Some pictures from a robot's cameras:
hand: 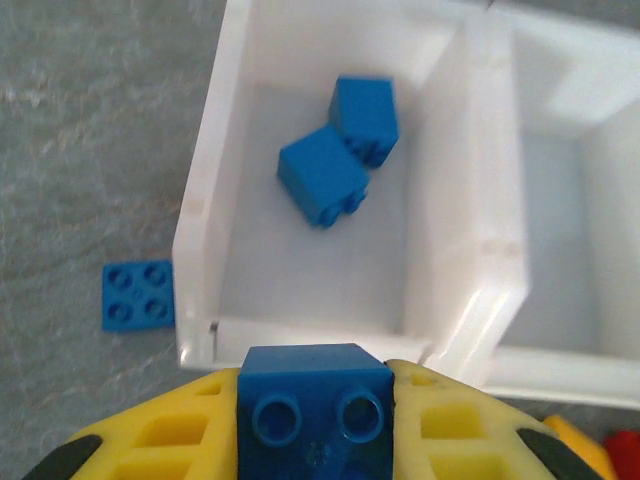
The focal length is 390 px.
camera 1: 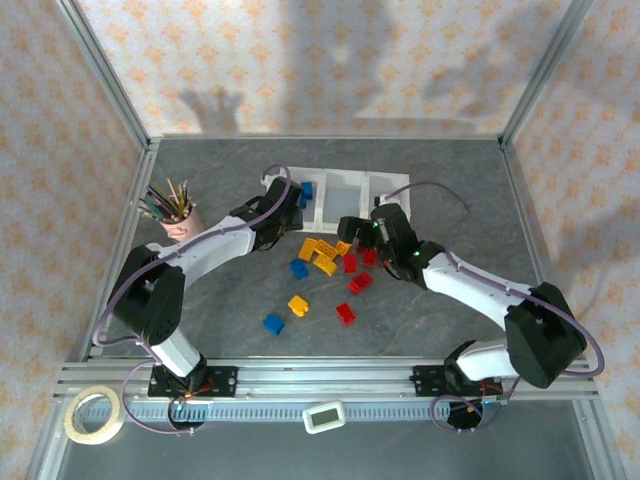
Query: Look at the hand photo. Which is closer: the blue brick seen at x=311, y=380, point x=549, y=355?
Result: Going with the blue brick seen at x=311, y=380.
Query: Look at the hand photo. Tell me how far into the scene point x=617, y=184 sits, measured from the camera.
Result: About 0.236 m.
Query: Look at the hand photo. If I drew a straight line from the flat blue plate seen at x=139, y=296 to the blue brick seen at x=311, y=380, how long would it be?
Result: approx 0.139 m
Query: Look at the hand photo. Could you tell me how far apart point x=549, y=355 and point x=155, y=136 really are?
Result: About 0.240 m apart.
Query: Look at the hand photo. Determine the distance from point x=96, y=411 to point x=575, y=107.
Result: 0.313 m or so.
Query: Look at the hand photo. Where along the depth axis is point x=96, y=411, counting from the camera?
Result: Roughly 0.185 m.
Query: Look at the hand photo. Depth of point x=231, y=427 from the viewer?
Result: Its depth is about 0.067 m.
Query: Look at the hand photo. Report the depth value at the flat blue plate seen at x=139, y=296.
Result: The depth is 0.185 m.
